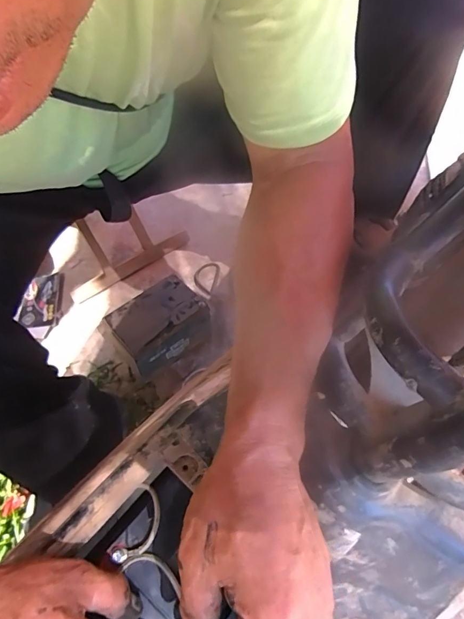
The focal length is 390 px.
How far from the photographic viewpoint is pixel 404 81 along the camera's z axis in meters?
0.38

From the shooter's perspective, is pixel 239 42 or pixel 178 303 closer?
pixel 239 42

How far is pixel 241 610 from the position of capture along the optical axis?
7.36 inches

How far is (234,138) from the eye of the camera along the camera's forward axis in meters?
0.59

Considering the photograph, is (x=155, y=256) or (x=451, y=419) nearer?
(x=451, y=419)

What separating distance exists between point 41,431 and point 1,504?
254mm

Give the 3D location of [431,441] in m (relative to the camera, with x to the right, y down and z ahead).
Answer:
(0.107, 0.071, 0.209)

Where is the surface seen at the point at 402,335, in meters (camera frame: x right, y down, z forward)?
(0.092, 0.015, 0.214)

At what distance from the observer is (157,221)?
2.940ft

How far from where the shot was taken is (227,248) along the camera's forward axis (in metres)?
0.87

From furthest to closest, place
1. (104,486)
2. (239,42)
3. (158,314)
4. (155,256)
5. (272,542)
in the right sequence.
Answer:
(155,256)
(158,314)
(104,486)
(239,42)
(272,542)

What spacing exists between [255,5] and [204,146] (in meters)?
0.38

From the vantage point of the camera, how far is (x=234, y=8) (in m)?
0.24

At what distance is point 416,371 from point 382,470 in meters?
0.08

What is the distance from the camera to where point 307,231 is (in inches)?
11.23

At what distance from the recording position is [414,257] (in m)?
0.27

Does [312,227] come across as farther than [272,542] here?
Yes

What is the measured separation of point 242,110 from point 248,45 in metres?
0.04

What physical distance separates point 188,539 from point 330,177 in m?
0.26

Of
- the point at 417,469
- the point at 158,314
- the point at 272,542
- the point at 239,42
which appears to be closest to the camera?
the point at 272,542

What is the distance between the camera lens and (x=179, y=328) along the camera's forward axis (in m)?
0.62

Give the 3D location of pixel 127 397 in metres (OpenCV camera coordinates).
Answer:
(-0.178, 0.150, 0.635)

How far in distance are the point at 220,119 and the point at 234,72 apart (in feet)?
1.11
